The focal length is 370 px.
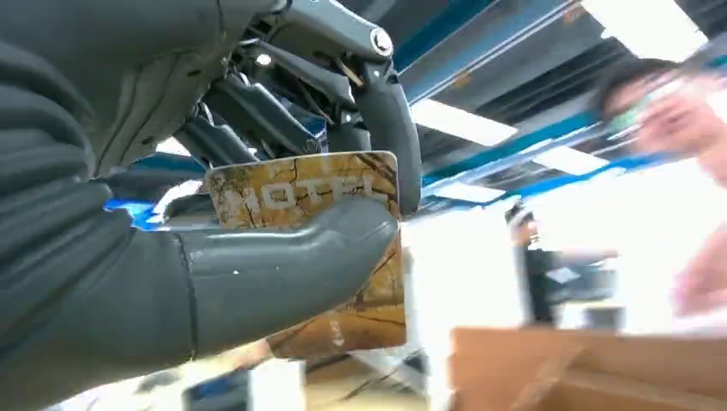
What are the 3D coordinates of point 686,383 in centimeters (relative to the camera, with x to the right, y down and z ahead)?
(12.4, 6.7, 14.4)

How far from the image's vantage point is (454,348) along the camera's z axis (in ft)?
0.80

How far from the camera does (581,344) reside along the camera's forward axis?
18.0 centimetres

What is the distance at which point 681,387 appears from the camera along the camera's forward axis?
5.69 inches

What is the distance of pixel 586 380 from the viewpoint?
16.0 cm

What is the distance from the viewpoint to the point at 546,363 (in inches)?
7.55

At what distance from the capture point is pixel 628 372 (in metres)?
0.16

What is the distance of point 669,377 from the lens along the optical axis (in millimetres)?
149

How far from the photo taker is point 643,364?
0.516 feet

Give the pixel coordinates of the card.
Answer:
(383, 294)
